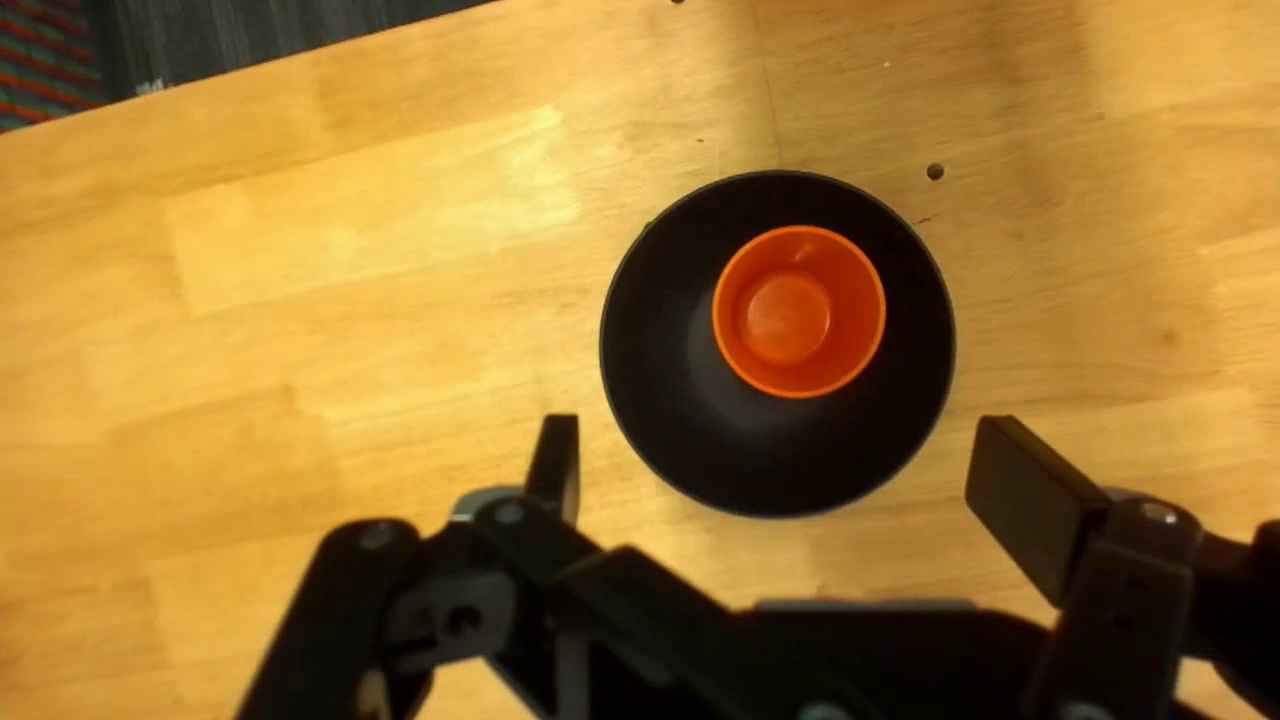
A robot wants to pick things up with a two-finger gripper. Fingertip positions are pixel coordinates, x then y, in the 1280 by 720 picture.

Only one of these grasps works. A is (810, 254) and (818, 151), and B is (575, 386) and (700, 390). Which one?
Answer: B

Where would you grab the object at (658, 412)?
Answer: [[735, 391], [758, 533]]

